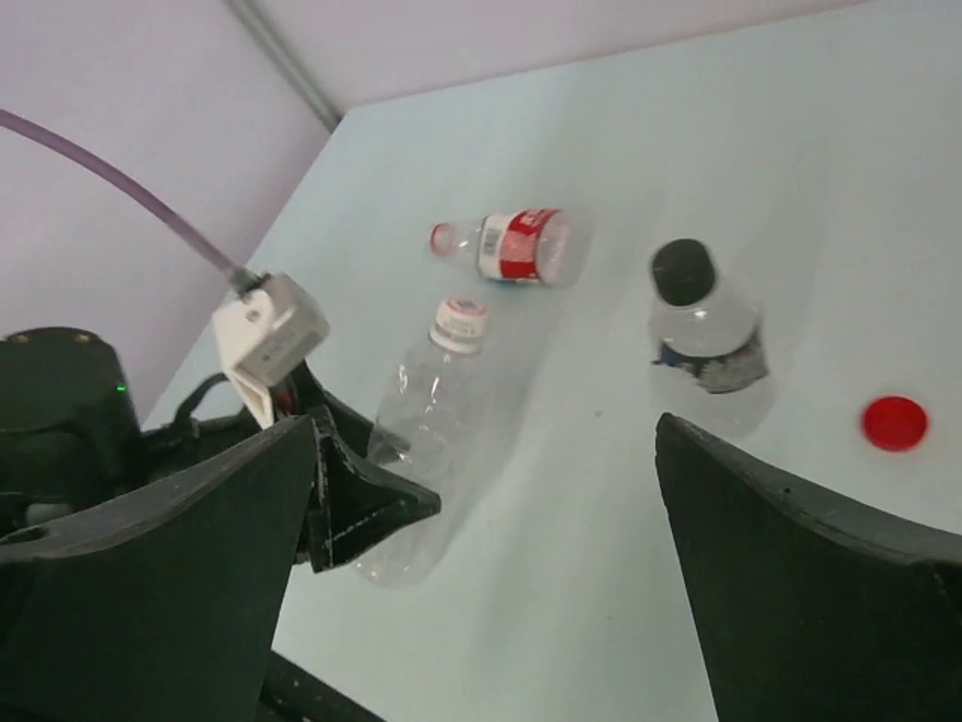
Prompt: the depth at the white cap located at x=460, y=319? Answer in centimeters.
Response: 32.6 centimeters

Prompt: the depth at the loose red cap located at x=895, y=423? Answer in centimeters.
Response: 33.5 centimeters

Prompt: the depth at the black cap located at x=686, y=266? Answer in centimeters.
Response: 27.9 centimeters

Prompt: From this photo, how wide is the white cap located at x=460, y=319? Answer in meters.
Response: 0.029 meters

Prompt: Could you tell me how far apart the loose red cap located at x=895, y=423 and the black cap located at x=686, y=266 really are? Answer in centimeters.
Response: 17.1 centimeters

